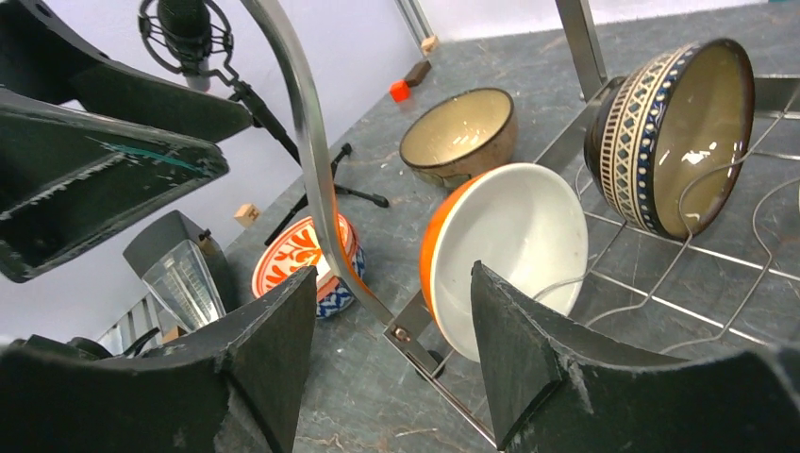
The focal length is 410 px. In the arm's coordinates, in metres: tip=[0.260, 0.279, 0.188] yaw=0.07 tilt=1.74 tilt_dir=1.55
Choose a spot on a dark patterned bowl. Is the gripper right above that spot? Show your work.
Dark patterned bowl: at (684, 118)
Where the gripper would land: (530, 450)
Gap right in the picture ≈ 0.152 m
Gap up in the picture ≈ 0.117 m
Picture right, in the arm's axes = (cos(yaw), sin(yaw)) = (cos(0.07), sin(0.07)) = (0.998, 0.070)
Picture up, in the arm's axes = (-sin(yaw), cos(yaw)) = (-0.070, 0.998)
Move = gap right × picture right + gap up × picture up = 0.152 × (0.998, 0.070) + 0.117 × (-0.070, 0.998) = (0.144, 0.127) m
Goal = tip + move = (0.260, 0.279) + (0.144, 0.127) = (0.404, 0.406) m
Distance to move = √(0.144² + 0.127²) = 0.192 m
Lined up (within 0.02 m)? 0.192 ≥ 0.02, so no
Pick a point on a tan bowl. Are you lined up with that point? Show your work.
Tan bowl: at (459, 141)
Where the gripper would land: (530, 450)
Gap right in the picture ≈ 0.009 m (measured parallel to the ground, though from here the point appears left of the landing spot)
Gap up in the picture ≈ 0.330 m
Picture right, in the arm's axes = (cos(yaw), sin(yaw)) = (cos(0.07), sin(0.07)) = (0.998, 0.070)
Picture up, in the arm's axes = (-sin(yaw), cos(yaw)) = (-0.070, 0.998)
Move = gap right × picture right + gap up × picture up = 0.009 × (0.998, 0.070) + 0.330 × (-0.070, 0.998) = (-0.014, 0.330) m
Goal = tip + move = (0.260, 0.279) + (-0.014, 0.330) = (0.246, 0.609) m
Distance to move = √((-0.014)² + 0.330²) = 0.330 m
Lined up (within 0.02 m)? 0.330 ≥ 0.02, so no
